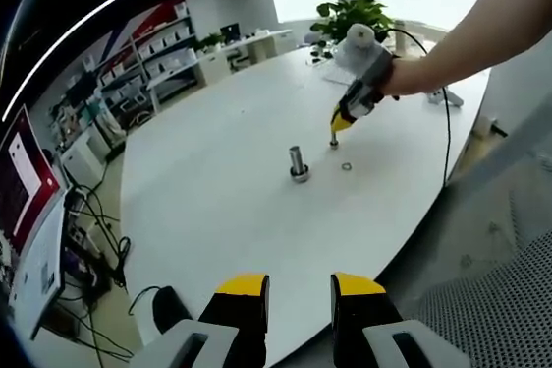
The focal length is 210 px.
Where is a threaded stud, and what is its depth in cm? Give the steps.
Location: (297, 162)
Edge pixels: (298, 145), (300, 182)
Size in pixels = √((300 − 298)² + (182 − 145)²) = 37 px
Physical size ≈ 6.7 cm
Depth = focal length × physical size ÷ size in pixels = 210 × 6.7 ÷ 37 = 38.0 cm
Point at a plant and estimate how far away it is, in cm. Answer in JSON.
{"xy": [351, 13], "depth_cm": 72.0}
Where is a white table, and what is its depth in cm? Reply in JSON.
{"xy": [225, 190], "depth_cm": 40.4}
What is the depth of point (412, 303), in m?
0.211
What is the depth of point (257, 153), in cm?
46.5
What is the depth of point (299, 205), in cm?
34.8
